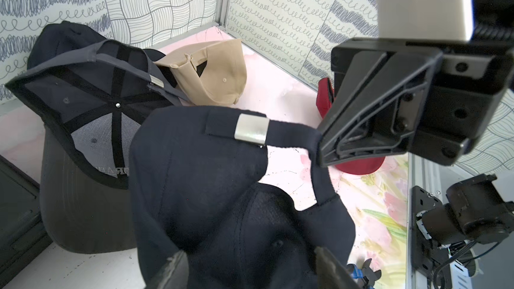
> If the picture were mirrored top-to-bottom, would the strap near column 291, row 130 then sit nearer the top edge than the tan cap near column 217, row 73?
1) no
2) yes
2)
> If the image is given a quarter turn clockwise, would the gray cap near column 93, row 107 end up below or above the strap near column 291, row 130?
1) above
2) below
1)
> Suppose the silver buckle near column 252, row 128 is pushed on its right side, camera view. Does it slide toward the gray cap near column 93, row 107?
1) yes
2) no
1)
